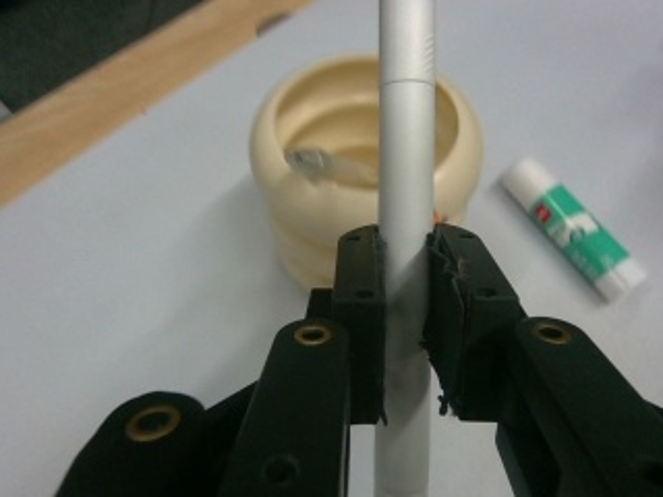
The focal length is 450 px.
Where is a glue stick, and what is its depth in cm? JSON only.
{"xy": [572, 226], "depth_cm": 25.4}
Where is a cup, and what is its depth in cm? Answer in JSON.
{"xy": [307, 222], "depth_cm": 17.9}
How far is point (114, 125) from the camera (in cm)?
34.8
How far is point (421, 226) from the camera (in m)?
0.088
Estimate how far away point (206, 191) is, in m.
0.292
